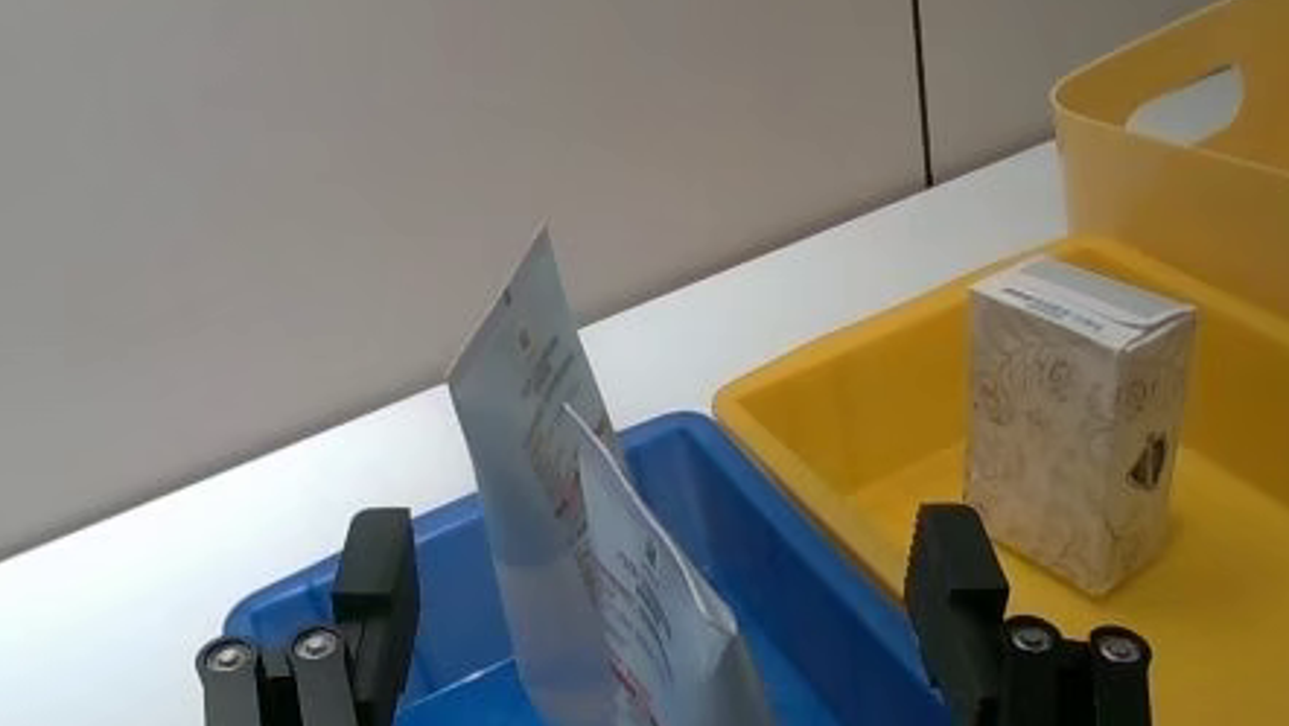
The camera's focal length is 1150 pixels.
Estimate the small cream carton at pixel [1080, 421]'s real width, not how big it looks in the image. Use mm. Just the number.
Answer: 68
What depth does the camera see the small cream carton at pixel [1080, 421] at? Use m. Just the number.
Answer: 0.355
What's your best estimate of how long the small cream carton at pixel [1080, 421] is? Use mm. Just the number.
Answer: 103
